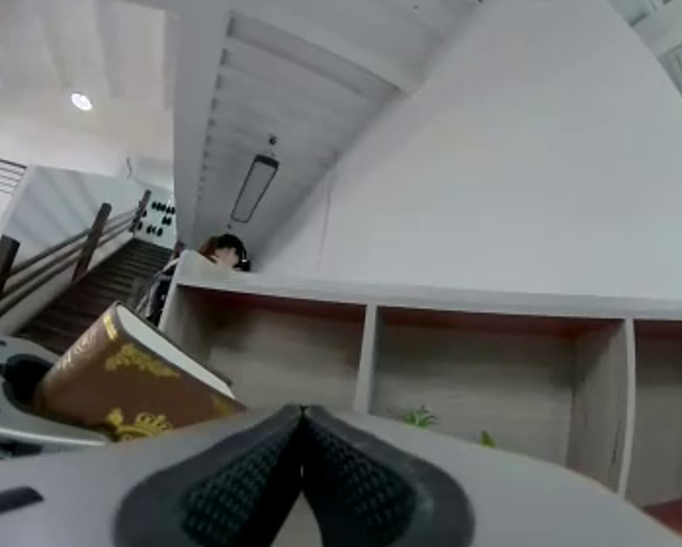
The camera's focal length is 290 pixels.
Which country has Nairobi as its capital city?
Kenya

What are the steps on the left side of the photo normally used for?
Walking between floors

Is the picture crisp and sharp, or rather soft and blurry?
Rather soft and blurry

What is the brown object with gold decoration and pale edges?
It is a thick book with a brown cover.

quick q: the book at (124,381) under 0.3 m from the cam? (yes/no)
Yes.

